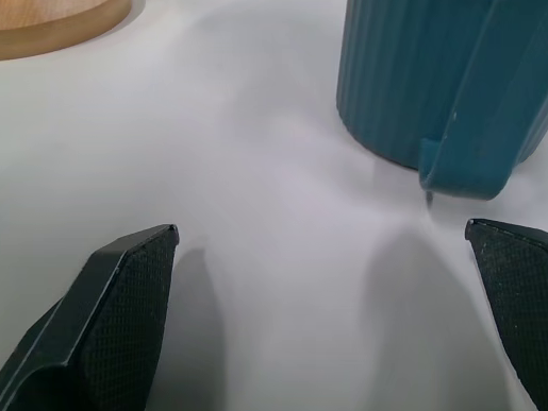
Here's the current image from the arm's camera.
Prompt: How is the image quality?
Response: The image is fairly soft and slightly grainy, with diffuse light and soft shadows.

Prompt: What distance is the handle at x=484, y=121 from the camera at? Answer in meters.
Response: 0.097 metres.

Prompt: Quick check: how far is the handle at x=484, y=121 from the spot at pixel x=382, y=287? Answer in meters.
Response: 0.047 metres.

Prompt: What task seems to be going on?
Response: The open gripper may be about to pick something up from the white table, though it isn't holding anything yet.

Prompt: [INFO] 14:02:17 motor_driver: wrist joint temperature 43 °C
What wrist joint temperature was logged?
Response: 43 °C

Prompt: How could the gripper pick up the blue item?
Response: Grip it by its handle

